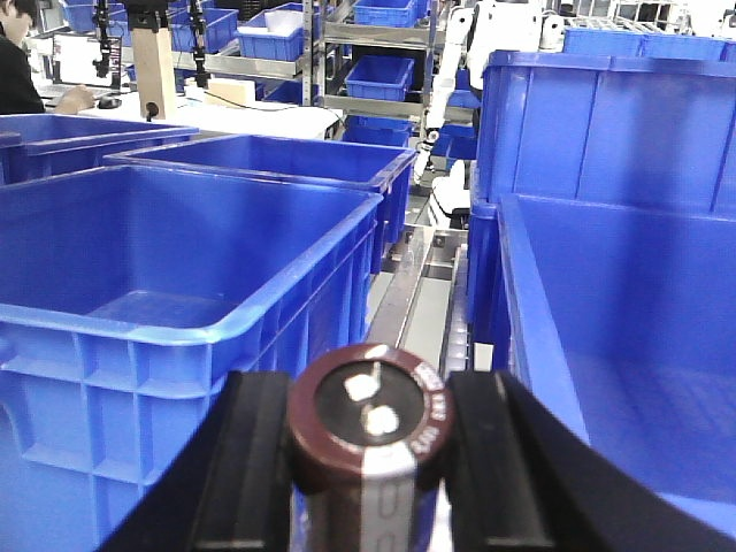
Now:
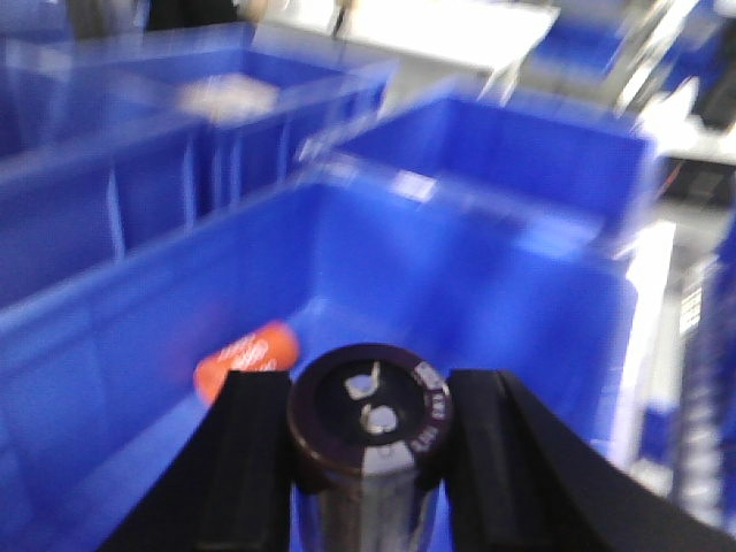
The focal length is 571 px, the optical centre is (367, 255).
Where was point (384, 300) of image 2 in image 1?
[195, 271]
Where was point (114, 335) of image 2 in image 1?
out of view
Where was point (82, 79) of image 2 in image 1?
out of view
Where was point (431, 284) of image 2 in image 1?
[230, 244]
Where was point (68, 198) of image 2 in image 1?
out of view
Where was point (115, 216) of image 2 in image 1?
out of view
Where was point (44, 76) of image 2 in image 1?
out of view
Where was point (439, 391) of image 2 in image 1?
on the gripper
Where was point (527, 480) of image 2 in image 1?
on the gripper
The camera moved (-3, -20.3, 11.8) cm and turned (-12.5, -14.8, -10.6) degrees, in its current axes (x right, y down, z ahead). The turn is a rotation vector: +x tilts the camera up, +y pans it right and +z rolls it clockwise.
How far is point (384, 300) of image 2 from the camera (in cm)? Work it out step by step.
Same point in image 1: (195, 271)
Lens distortion: small
With the camera's turn undone = (195, 271) rotated by (12.5, 14.8, 10.6) degrees = (357, 129)
Disparity in y = 129 - 300 = -171 px
Pixels from centre = 129 - 255 = -126 px
Depth = (focal length * move down - pixels from centre * move ahead) / disparity = (571 * (-20.3) - (-126) * 11.8) / (-171) = (-11591.3 - (-1486.8)) / (-171) = -10104.5 / (-171) = 59.1 cm
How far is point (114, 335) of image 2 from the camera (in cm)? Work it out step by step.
Same point in image 1: out of view, so can't triangulate
Estimated depth ~ 37.6 cm
